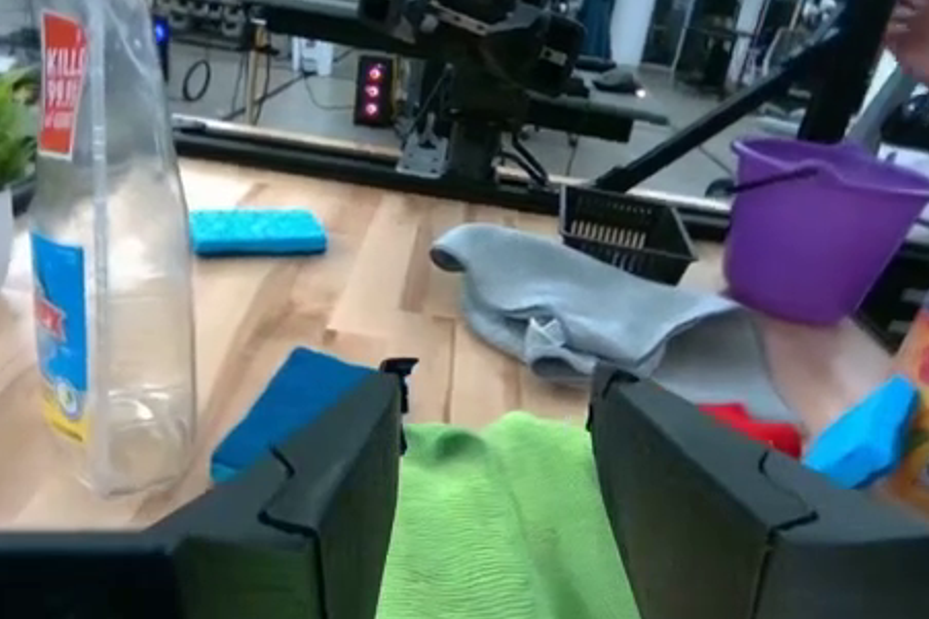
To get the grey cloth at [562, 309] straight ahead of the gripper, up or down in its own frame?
Move down.
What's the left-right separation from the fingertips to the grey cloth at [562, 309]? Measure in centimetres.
7.1 cm right, approximately.
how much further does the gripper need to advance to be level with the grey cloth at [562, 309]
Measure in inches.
12.8 in from the fingertips.
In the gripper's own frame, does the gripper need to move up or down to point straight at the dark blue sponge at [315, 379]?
It's down.
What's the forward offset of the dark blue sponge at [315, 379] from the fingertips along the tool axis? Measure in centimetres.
22.5 cm forward.
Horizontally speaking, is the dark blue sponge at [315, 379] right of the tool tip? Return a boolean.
False
